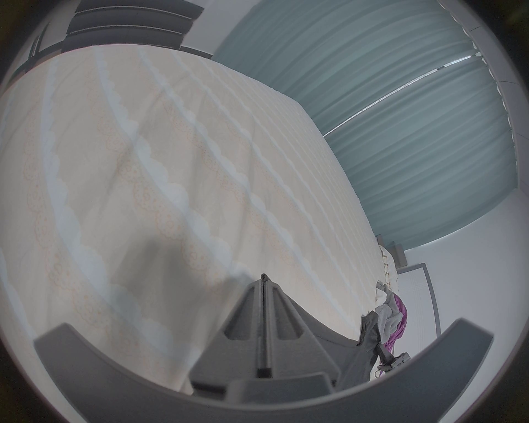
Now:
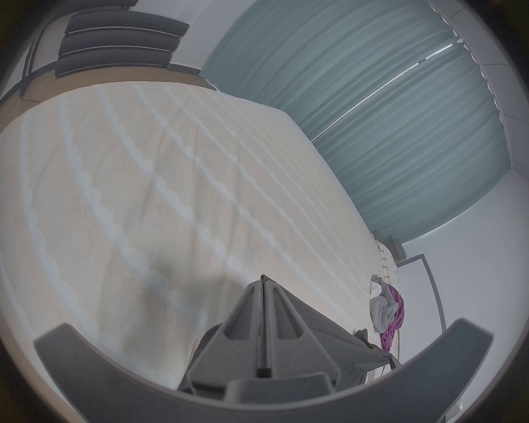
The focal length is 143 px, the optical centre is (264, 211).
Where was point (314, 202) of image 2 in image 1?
[331, 199]
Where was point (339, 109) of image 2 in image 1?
[354, 106]
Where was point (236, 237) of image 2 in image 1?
[246, 236]
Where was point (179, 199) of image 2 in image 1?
[167, 174]
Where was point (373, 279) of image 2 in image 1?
[378, 286]
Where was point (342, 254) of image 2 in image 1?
[355, 259]
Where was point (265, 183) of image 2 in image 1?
[282, 169]
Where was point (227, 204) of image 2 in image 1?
[236, 189]
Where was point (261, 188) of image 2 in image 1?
[278, 175]
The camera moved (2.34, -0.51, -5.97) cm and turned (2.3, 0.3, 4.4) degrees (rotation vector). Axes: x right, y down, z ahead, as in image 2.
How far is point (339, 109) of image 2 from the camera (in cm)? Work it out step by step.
Same point in image 1: (354, 106)
Lens distortion: too large to triangulate
Depth ~ 109.1 cm
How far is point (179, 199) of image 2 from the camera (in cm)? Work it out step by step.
Same point in image 1: (167, 174)
Lens distortion: too large to triangulate
Depth ~ 16.4 cm
